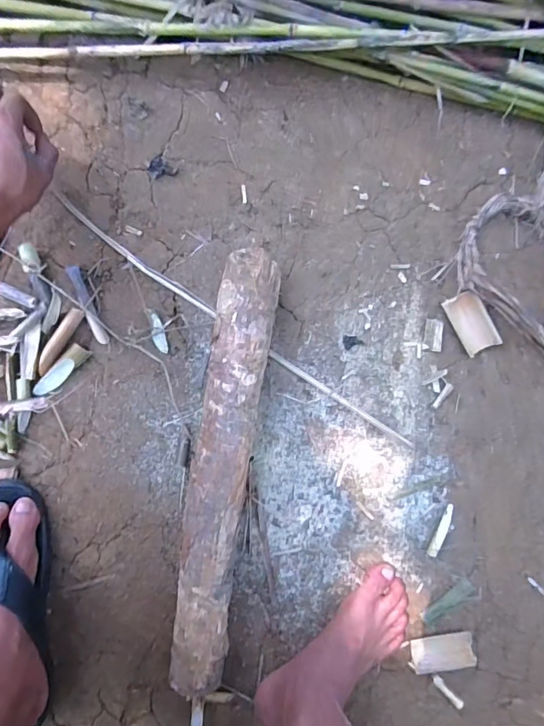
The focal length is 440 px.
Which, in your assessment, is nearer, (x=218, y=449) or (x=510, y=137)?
(x=218, y=449)

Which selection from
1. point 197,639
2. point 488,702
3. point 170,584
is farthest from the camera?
point 488,702

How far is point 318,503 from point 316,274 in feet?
0.96

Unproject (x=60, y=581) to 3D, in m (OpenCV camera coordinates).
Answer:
(-0.251, 0.260, 0.519)

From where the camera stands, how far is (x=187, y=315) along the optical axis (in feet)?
1.78

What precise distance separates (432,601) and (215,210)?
0.58 meters

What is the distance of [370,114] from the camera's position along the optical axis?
0.58 meters

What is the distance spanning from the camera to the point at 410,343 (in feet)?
1.94

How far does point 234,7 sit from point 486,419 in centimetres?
59.3

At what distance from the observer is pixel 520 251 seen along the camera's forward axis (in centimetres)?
60.2

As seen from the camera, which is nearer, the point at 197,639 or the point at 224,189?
the point at 197,639

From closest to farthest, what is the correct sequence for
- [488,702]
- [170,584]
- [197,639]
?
[197,639]
[170,584]
[488,702]

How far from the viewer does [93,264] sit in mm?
531

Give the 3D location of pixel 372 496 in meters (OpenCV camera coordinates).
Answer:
(0.131, 0.175, 0.578)

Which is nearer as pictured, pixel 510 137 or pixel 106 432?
pixel 106 432

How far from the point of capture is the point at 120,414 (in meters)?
0.53

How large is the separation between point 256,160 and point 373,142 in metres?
0.16

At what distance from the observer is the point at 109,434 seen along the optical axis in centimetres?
53.1

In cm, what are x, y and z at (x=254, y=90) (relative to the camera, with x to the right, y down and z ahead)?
(-2.3, -34.1, 56.1)

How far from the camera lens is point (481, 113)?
604 mm

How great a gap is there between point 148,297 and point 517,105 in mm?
523

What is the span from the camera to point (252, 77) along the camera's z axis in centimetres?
56.1

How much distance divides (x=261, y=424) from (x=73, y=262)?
300 millimetres
